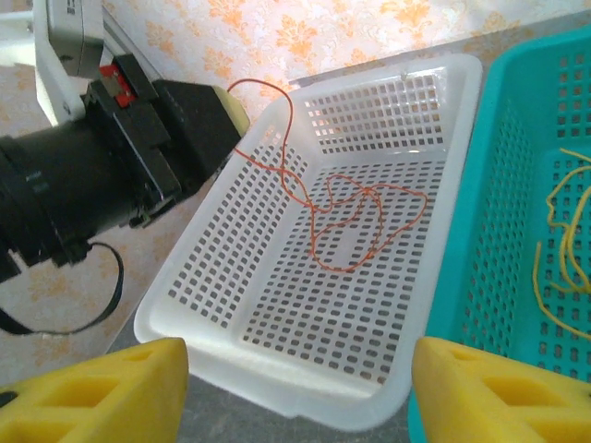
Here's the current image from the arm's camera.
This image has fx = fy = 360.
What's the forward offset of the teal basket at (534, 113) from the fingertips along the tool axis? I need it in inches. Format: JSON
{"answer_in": 10.7}

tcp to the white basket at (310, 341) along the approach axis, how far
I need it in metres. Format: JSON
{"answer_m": 0.192}

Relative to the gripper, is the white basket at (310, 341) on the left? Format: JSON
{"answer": false}

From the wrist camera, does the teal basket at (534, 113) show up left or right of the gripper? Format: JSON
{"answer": "right"}

